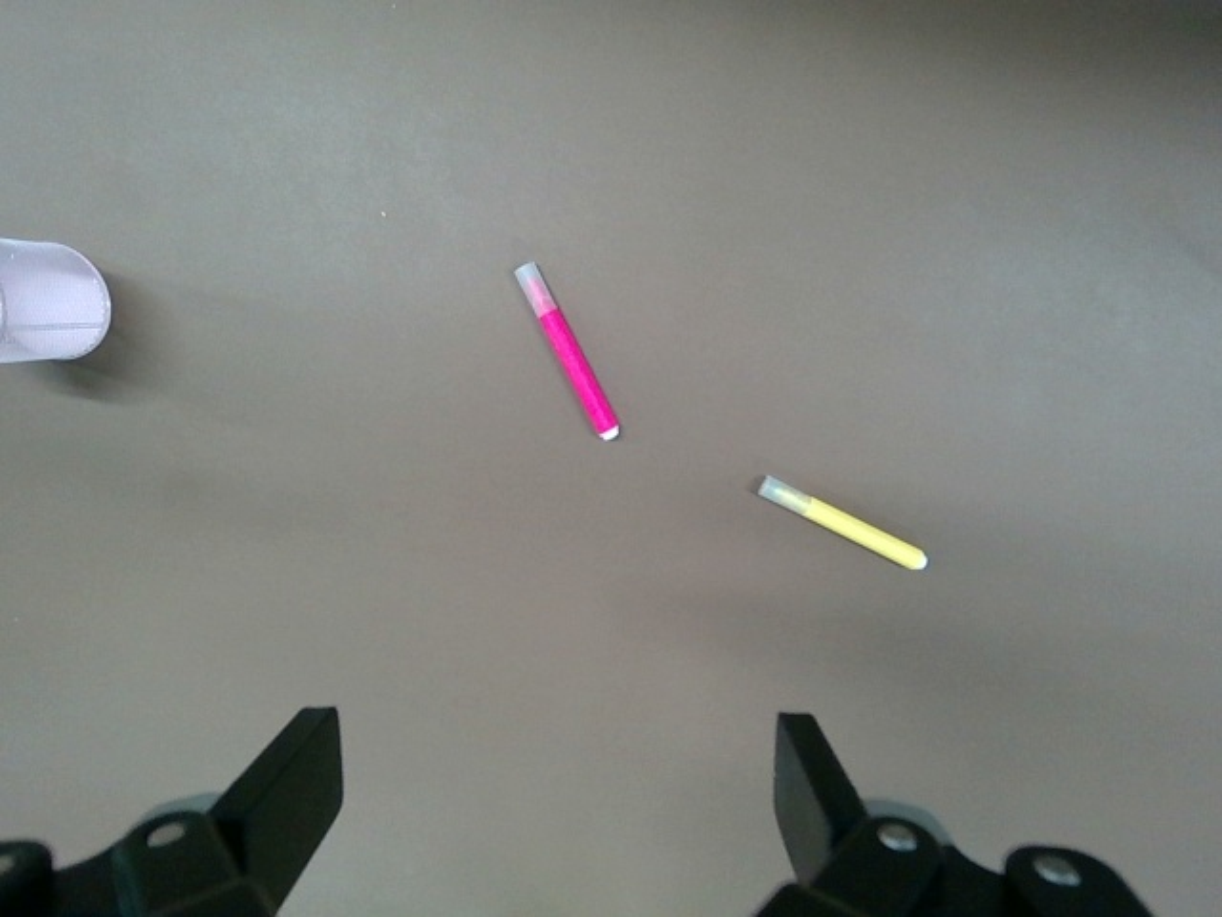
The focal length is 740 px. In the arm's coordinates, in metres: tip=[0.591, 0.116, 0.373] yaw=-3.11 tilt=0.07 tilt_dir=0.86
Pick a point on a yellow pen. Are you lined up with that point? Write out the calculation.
Yellow pen: at (852, 526)
Going straight down, the gripper lands at: (619, 457)
Gap right in the image: about 0.166 m
Gap up in the image: about -0.050 m
Image right, in the arm's axes = (cos(yaw), sin(yaw)) = (cos(-3.11), sin(-3.11)) = (-1.000, -0.032)
Image up, in the arm's axes = (-sin(yaw), cos(yaw)) = (0.032, -1.000)
Move = gap right * image right + gap up * image up = 0.166 * (-1.000, -0.032) + (-0.050) * (0.032, -1.000) = (-0.168, 0.045) m
Target = tip + move = (0.591, 0.116) + (-0.168, 0.045) = (0.423, 0.161) m
Distance to move = sqrt((-0.168)^2 + 0.045^2) = 0.174 m
Lined up (within 0.02 m)? 0.174 >= 0.02, so no
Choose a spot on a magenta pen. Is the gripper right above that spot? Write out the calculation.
Magenta pen: at (569, 358)
Going straight down, the gripper lands at: (619, 457)
Gap right in the image: about -0.033 m
Gap up in the image: about 0.072 m
Image right, in the arm's axes = (cos(yaw), sin(yaw)) = (cos(-3.11), sin(-3.11)) = (-1.000, -0.032)
Image up, in the arm's axes = (-sin(yaw), cos(yaw)) = (0.032, -1.000)
Move = gap right * image right + gap up * image up = -0.033 * (-1.000, -0.032) + 0.072 * (0.032, -1.000) = (0.035, -0.071) m
Target = tip + move = (0.591, 0.116) + (0.035, -0.071) = (0.626, 0.045) m
Distance to move = sqrt(0.035^2 + (-0.071)^2) = 0.079 m
Lined up (within 0.02 m)? 0.079 >= 0.02, so no
